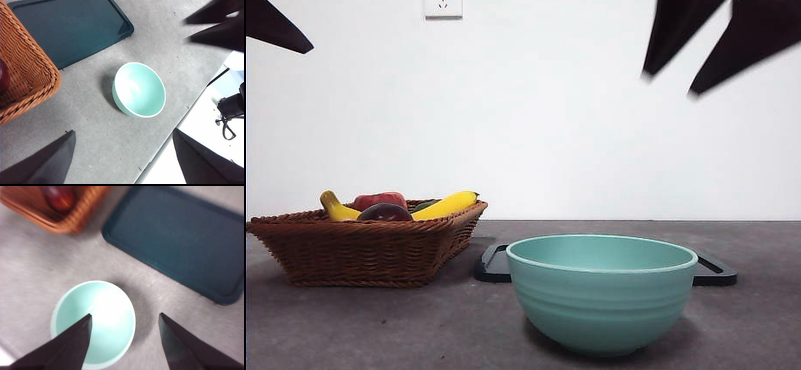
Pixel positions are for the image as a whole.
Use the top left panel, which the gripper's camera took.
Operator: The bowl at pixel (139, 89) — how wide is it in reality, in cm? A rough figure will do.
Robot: Maybe 12cm.
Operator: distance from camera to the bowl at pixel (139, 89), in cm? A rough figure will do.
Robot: It's 42cm away.
